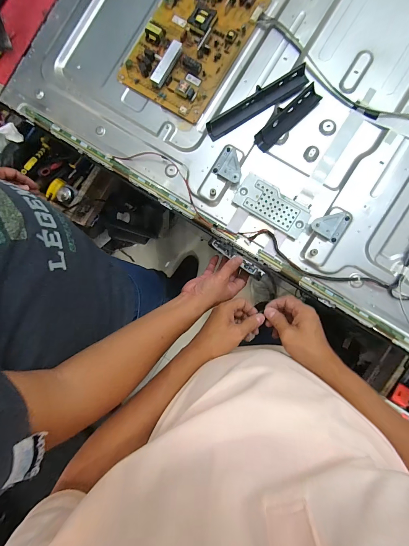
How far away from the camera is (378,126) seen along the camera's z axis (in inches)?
20.24

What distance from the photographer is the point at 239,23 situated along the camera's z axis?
0.537m

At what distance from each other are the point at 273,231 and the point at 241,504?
415 mm

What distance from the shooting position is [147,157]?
1.802 ft

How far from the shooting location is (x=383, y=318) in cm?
50.6

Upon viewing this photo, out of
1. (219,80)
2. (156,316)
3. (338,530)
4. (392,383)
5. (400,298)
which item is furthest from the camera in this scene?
(392,383)

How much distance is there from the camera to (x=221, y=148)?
1.749ft

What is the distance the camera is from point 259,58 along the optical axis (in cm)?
53.6

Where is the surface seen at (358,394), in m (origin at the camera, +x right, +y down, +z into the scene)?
(0.200, 0.157, 0.353)

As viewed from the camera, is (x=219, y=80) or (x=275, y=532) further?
(x=219, y=80)

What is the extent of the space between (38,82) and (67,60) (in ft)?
0.252

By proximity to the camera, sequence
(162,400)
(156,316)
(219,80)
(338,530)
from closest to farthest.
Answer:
(338,530) < (162,400) < (156,316) < (219,80)

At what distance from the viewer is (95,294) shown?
0.461 m

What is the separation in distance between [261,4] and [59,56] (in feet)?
1.386

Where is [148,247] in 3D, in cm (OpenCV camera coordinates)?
(-27.3, -12.5, 133.4)

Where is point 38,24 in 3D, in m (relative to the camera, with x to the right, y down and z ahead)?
(-0.363, -0.542, 0.593)

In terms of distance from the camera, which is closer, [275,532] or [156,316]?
[275,532]

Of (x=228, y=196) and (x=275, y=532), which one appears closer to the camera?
(x=275, y=532)

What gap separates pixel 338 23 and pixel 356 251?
0.446m

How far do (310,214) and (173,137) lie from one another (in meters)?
0.310

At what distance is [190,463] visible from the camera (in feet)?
0.772

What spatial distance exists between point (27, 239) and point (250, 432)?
1.109 feet

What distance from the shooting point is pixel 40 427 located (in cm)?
25.6
